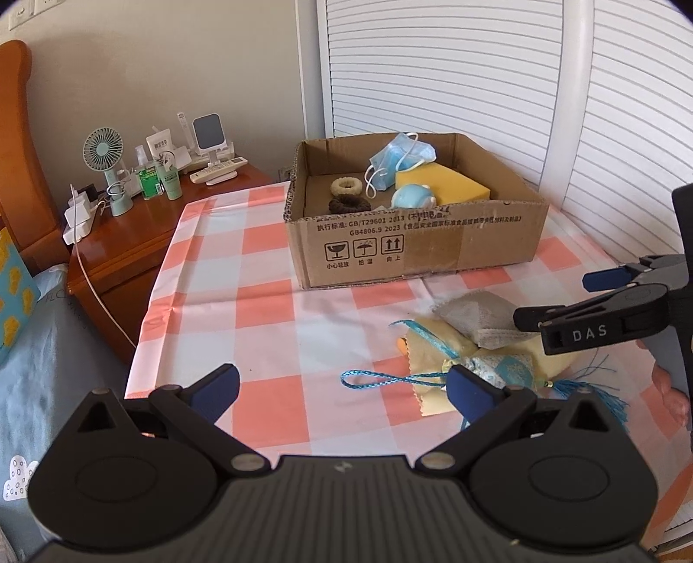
- What's the z-distance of the checked tablecloth located at [269, 303] from the camera, in inches? Format: JSON
- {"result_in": 11.7}
- Quick one: depth of the phone stand located at [208, 132], in inches? Format: JSON
- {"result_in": 24.3}
- Next, the distance between the small green fan located at [104, 152] and the green bottle located at [147, 180]. Answer in inches. Format: JSON
- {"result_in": 5.2}
- How far off is the wooden nightstand located at [143, 234] from whoever took this picture, in inches? Format: JSON
- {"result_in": 20.6}
- Find the real distance, not the image one, between the phone stand located at [208, 132] and the face mask located at [401, 158]. Answer in inches. Format: JSON
- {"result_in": 18.7}
- Tell me the distance from the viewpoint to the small green fan located at [104, 152]. Answer in inches. Format: JSON
- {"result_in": 20.5}
- Find the distance between the face mask located at [401, 158] and the camera. Answer in inches. Format: JSON
- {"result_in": 15.6}
